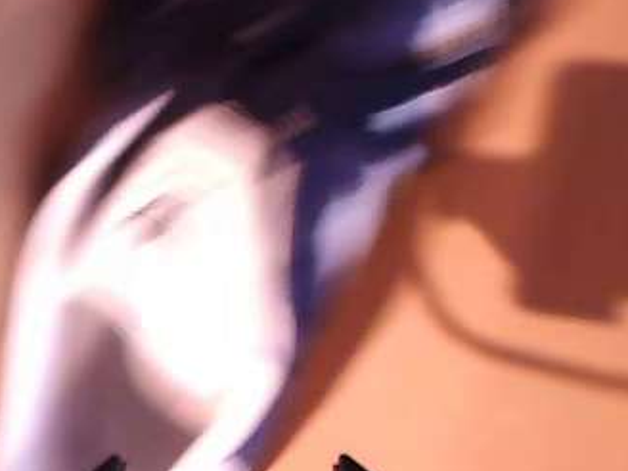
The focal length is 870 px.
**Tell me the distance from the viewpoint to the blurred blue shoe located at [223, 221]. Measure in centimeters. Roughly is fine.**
20 centimeters

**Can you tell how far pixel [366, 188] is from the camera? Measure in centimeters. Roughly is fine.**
23 centimeters

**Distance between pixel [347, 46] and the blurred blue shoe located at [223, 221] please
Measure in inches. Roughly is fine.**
2 inches

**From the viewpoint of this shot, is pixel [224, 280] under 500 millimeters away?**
yes

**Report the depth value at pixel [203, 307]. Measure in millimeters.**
209 millimeters

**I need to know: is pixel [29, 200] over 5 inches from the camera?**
yes

